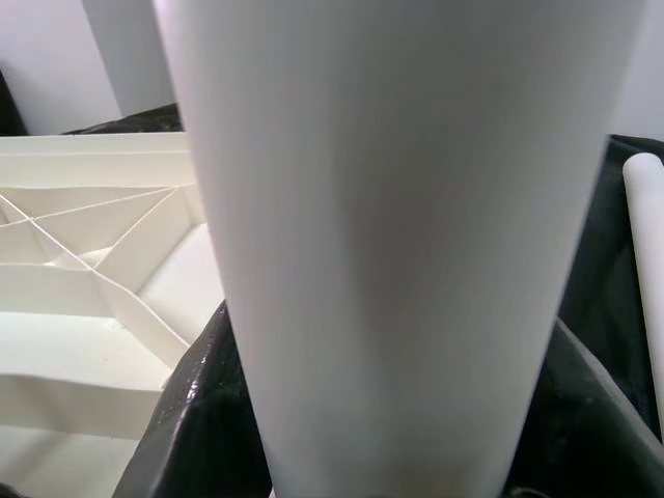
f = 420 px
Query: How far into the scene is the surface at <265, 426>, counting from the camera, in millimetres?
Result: 61
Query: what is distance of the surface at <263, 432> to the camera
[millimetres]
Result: 62
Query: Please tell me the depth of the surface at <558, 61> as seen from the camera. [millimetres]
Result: 46
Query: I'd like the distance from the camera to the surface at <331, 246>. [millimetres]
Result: 56
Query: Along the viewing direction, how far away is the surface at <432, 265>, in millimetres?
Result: 56
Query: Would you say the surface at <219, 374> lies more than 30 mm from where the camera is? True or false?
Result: true
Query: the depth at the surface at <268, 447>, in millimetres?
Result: 62
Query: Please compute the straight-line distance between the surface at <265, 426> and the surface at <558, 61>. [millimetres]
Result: 60
